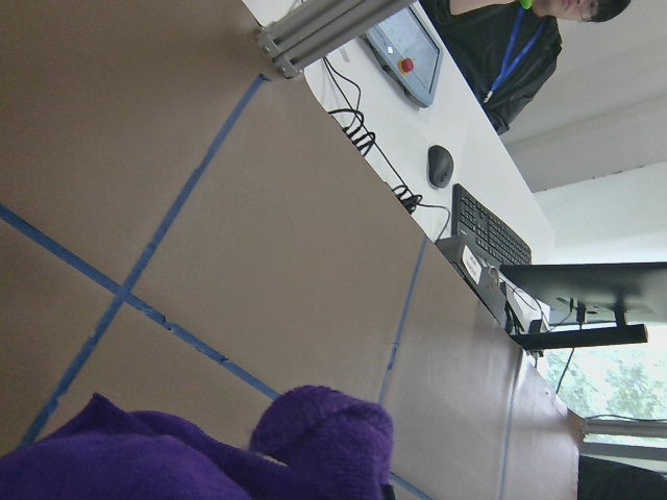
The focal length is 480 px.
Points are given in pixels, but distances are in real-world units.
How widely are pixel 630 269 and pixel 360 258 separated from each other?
511mm

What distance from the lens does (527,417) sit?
3.495 ft

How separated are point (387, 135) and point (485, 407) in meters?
0.58

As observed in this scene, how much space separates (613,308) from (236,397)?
90.4 centimetres

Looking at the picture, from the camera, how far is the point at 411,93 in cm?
109.1

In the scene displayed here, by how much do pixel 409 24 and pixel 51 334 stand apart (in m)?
1.02

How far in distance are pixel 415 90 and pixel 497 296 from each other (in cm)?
51.6

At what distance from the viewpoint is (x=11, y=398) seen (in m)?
0.38

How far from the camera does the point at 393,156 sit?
3.392 feet

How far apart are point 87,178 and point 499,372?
33.68 inches

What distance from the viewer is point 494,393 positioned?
38.22 inches

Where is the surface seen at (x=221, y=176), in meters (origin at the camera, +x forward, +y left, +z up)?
(0.561, 0.130, 0.088)

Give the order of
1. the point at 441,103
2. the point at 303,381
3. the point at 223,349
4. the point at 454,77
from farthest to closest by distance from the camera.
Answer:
1. the point at 454,77
2. the point at 441,103
3. the point at 303,381
4. the point at 223,349

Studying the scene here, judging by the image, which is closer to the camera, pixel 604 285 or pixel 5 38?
pixel 5 38

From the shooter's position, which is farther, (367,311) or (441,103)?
(441,103)

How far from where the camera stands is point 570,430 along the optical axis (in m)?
1.24

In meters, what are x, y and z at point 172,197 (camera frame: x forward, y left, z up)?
(0.510, 0.170, 0.058)

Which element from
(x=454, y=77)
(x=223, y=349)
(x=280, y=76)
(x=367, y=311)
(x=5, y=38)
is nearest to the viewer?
(x=5, y=38)

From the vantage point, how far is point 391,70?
1.05 m

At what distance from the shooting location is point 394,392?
733 millimetres

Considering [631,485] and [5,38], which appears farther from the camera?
[631,485]

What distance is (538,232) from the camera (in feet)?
5.29

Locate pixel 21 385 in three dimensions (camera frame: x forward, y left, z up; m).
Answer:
(0.383, 0.248, -0.106)
